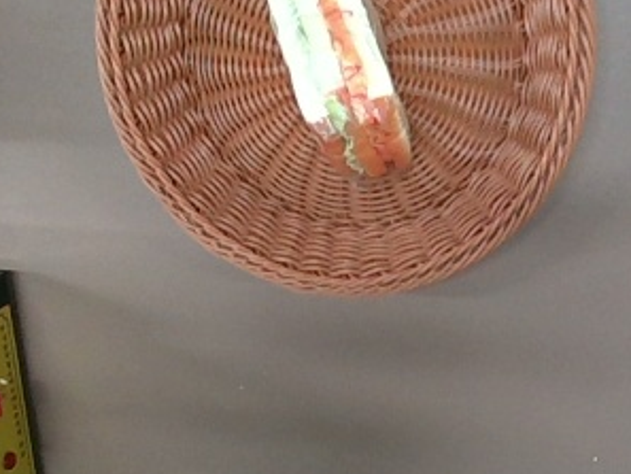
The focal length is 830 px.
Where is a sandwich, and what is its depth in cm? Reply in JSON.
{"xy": [334, 39], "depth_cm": 43.2}
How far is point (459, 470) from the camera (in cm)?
64.1
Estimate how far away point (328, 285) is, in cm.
53.1
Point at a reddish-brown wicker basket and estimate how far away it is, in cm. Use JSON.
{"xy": [164, 126], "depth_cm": 52.3}
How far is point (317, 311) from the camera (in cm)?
60.2
